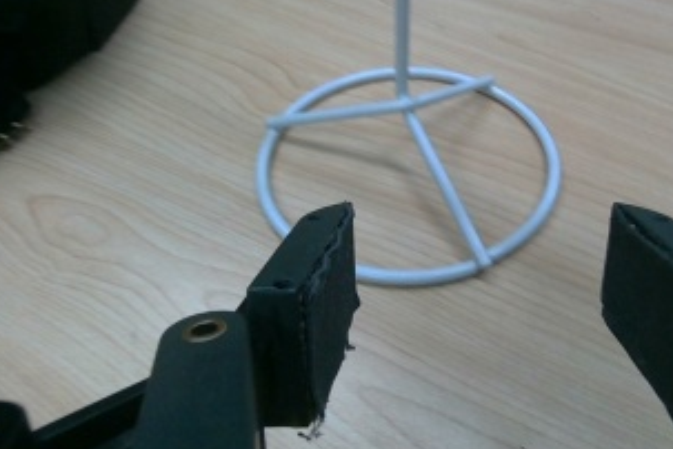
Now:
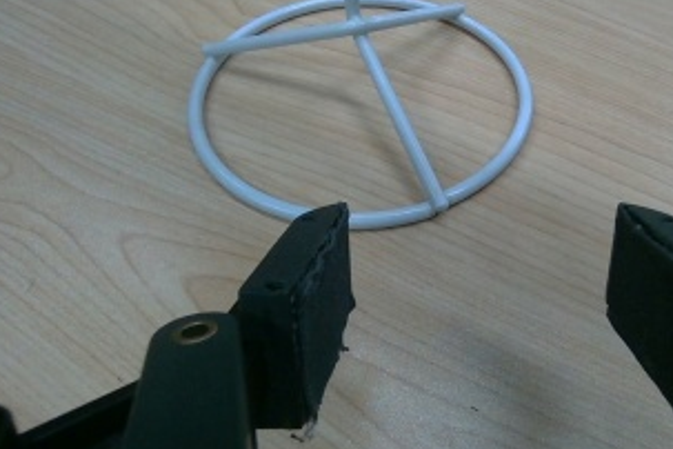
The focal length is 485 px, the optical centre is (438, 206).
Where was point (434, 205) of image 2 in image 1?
[478, 263]
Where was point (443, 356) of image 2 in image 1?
[493, 401]
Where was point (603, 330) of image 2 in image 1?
[632, 375]
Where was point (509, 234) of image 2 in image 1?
[546, 288]
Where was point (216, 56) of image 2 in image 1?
[277, 128]
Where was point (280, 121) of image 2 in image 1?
[337, 186]
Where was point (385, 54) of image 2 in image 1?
[427, 123]
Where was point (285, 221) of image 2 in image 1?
hidden
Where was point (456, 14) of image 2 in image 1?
[487, 85]
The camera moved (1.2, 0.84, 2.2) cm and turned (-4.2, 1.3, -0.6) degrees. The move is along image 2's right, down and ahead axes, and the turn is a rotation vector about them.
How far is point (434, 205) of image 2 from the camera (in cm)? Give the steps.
Same point in image 1: (478, 263)
Lens distortion: small
With the camera's turn undone = (478, 263) rotated by (4.2, -1.3, 0.6) degrees = (466, 227)
Shift in x = 466 - 434 = 32 px
Pixels from centre = 466 - 438 = 28 px
Depth = (focal length * move right - pixels from centre * move ahead) / shift = (485 * 1.2 - 28 * 2.2) / 32 = (582 - 61.6) / 32 = 520.4 / 32 = 16.3 cm
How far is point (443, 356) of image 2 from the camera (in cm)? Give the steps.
Same point in image 1: (493, 401)
Lens distortion: small
With the camera's turn undone = (493, 401) rotated by (4.2, -1.3, 0.6) degrees = (479, 361)
Shift in x = 479 - 443 = 36 px
Pixels from centre = 479 - 438 = 41 px
Depth = (focal length * move right - pixels from centre * move ahead) / shift = (485 * 1.2 - 41 * 2.2) / 36 = (582 - 90.2) / 36 = 491.8 / 36 = 13.7 cm
